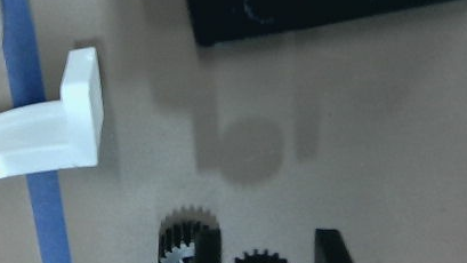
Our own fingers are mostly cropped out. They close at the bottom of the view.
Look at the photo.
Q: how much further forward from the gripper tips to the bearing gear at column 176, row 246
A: Looks like 1.7 centimeters.
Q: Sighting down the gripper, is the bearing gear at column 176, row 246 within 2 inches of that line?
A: Yes
